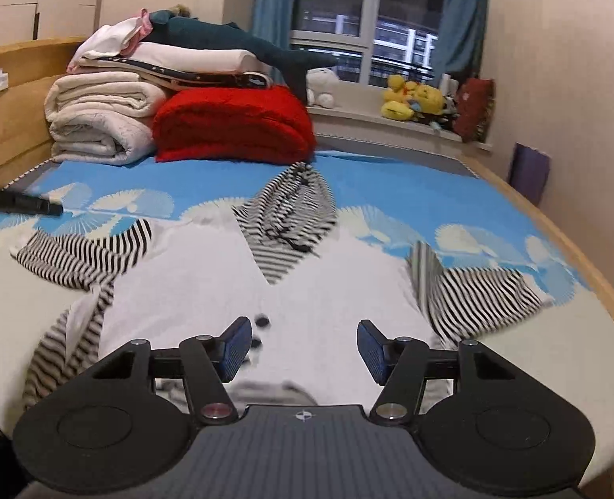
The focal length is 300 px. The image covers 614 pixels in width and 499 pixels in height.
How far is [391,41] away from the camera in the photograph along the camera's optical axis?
5.868ft

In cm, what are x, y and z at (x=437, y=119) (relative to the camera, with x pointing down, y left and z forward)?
(-72.0, -71.6, 141.4)

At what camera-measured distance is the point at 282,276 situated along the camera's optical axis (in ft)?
1.62

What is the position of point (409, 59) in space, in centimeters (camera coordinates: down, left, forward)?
(-146.2, -78.2, 184.7)

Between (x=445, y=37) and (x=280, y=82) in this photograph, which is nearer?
(x=280, y=82)

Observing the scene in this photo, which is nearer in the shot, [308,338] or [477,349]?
[477,349]

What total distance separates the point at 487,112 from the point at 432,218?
1.00 metres

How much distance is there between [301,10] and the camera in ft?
5.70

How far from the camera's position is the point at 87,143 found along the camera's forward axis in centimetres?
88.1

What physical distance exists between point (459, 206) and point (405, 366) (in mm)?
918

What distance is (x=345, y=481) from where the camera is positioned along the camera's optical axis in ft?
0.12

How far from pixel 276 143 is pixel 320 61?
35.8 cm

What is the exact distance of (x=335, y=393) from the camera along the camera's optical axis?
30.8 centimetres

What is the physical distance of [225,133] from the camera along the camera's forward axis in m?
0.91

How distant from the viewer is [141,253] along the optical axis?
488mm

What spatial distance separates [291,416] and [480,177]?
144.7cm

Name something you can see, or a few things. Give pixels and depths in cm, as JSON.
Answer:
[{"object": "hood", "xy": [288, 219], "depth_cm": 64.2}]

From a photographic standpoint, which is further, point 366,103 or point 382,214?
point 366,103
